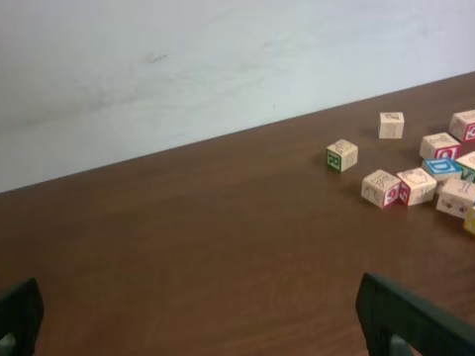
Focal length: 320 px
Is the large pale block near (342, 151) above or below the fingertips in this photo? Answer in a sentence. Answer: In the photo, the large pale block near (342, 151) is above the fingertips.
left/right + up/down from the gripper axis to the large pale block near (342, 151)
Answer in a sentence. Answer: The alignment correction needed for the large pale block near (342, 151) in the gripper's own frame is 195 millimeters to the right and 89 millimeters down.
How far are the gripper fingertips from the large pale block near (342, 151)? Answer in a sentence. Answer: The Euclidean distance from the gripper fingertips to the large pale block near (342, 151) is 405 millimeters.
